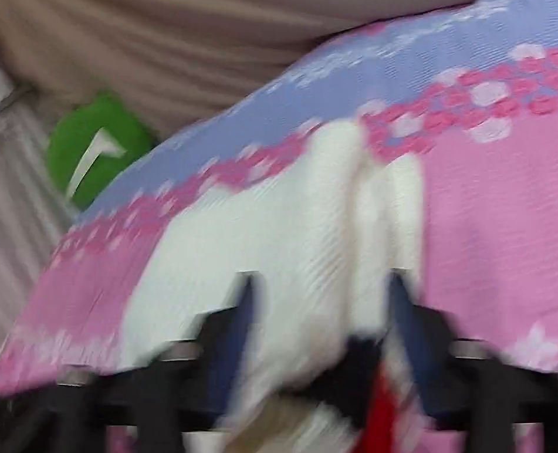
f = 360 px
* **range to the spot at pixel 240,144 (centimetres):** 57
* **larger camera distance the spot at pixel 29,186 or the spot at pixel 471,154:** spot at pixel 29,186
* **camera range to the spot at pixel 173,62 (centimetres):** 76
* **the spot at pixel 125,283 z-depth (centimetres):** 53
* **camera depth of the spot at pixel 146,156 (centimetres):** 82
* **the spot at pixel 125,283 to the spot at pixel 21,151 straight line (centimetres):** 76
